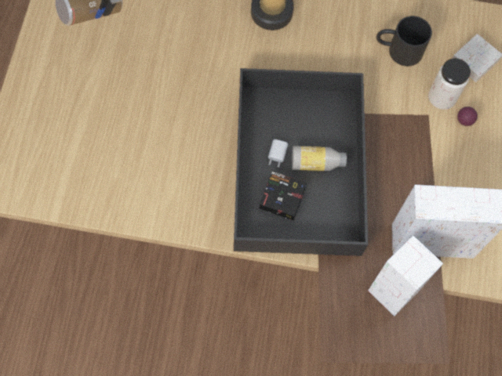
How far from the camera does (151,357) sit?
7.260 ft

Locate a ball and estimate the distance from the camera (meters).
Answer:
(467,116), 1.730 meters

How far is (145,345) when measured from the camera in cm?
222.5

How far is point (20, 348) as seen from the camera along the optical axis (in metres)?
2.211

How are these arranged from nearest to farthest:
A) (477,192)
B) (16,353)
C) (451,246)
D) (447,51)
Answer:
1. (477,192)
2. (451,246)
3. (447,51)
4. (16,353)

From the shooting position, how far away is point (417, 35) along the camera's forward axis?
5.972ft

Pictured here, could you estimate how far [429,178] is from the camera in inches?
67.52

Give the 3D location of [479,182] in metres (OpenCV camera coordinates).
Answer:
(0.481, -0.012, 1.717)

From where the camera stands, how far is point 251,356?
222.3cm

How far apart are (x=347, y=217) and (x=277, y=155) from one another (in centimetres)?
19.5

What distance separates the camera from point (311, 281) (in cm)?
230.7

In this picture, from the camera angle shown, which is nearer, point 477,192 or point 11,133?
point 477,192

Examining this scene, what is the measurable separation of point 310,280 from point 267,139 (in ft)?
2.277

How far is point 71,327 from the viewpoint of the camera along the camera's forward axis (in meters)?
2.237

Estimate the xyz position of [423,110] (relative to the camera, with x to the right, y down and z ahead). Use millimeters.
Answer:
(375, -168, 1776)

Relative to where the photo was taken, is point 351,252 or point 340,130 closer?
point 351,252

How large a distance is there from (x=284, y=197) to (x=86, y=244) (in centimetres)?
87.1

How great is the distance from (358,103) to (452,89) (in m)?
0.197
